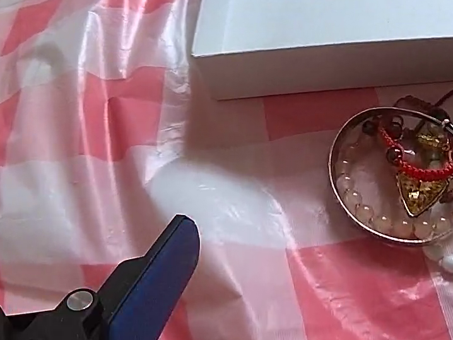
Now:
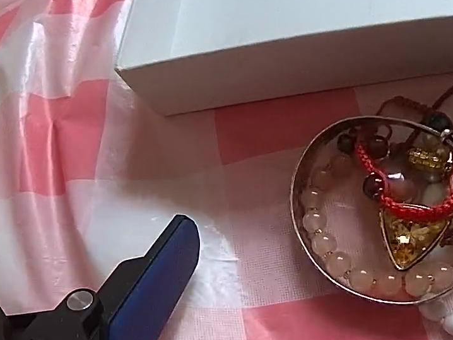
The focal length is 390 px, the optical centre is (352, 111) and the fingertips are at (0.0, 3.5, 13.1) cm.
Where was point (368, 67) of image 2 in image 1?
[386, 72]
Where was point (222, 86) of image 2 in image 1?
[276, 77]
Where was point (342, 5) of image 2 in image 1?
[365, 23]
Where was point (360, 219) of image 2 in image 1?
[379, 183]
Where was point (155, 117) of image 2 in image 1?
[208, 100]
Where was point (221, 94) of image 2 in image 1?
[272, 84]
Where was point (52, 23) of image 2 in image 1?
[107, 14]
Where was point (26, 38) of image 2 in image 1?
[82, 24]
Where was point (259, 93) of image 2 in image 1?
[303, 86]
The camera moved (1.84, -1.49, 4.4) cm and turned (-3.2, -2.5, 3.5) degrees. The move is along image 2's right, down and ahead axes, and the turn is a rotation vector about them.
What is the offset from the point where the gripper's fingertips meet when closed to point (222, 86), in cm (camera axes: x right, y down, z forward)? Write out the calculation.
In image 1: (276, 77)
Lens distortion: small
With the camera's turn undone = (276, 77) rotated by (3.2, 2.5, -3.5) degrees = (291, 59)
Parallax in x = 291 - 222 = 69 px
Pixels from centre = 291 - 352 = -61 px
Depth = (focal length × move right - pixels from centre × move ahead) / parallax = (390 × 1.84 - (-61) × 4.4) / 69 = (717.6 - (-268.4)) / 69 = 986 / 69 = 14.3 cm
Right of the camera ≈ -5.0 cm
Down from the camera ≈ -1.0 cm
From the fingertips = (right, down, depth) - fingertips = (-5.0, -1.0, 14.3) - (0.0, 3.5, 13.1) = (-5.0, -4.5, 1.2) cm
Between the fingers? no
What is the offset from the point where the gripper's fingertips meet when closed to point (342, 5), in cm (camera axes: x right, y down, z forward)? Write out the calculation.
In image 1: (365, 23)
Lens distortion: small
With the camera's turn undone = (365, 23) rotated by (3.2, 2.5, -3.5) degrees = (376, -2)
Parallax in x = 376 - 342 = 34 px
Pixels from centre = 376 - 352 = 24 px
Depth = (focal length × move right - pixels from centre × move ahead) / parallax = (390 × 1.84 - 24 × 4.4) / 34 = (717.6 - 105.6) / 34 = 612 / 34 = 18.0 cm
Right of the camera = (x - centre x) × depth / focal length = (342 - 352) × 18.0 / 390 = -0.5 cm
Down from the camera = (y - centre y) × depth / focal length = (5 - 111) × 18.0 / 390 = -4.9 cm
From the fingertips = (right, down, depth) - fingertips = (-0.5, -4.9, 18.0) - (0.0, 3.5, 13.1) = (-0.5, -8.4, 4.9) cm
Between the fingers? no
